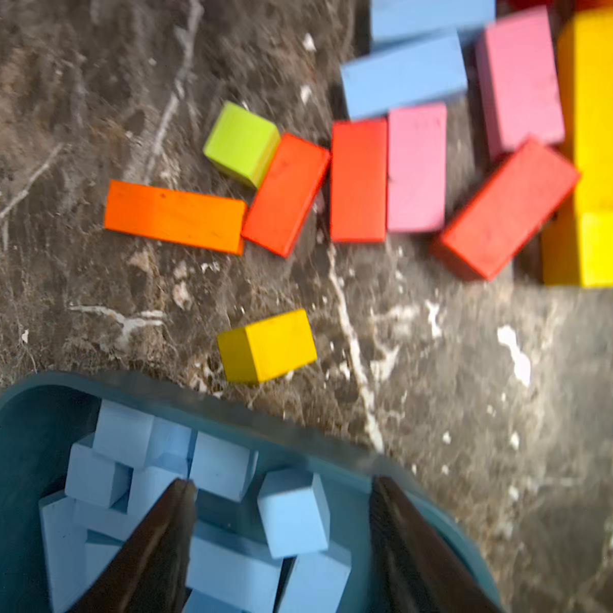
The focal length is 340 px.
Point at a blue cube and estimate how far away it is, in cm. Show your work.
Pixel: (225, 463)
Edge pixels: (192, 458), (251, 478)
Apparent size = √((251 - 192)² + (478 - 458)²) = 62 px
Physical size ≈ 3.3 cm
Depth = focal length · physical size / apparent size = 340 · 3.3 / 62 = 18.1 cm
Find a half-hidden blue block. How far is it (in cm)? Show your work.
Pixel: (412, 75)
Edge pixels: (396, 46), (411, 106)
Apparent size = √((411 - 396)² + (106 - 46)²) = 62 px
Physical size ≈ 3.1 cm
Depth = focal length · physical size / apparent size = 340 · 3.1 / 62 = 17.0 cm
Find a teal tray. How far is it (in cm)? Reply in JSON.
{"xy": [44, 414], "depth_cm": 19.6}
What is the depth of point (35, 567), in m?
0.210
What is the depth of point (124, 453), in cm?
17.5
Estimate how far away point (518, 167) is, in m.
0.157
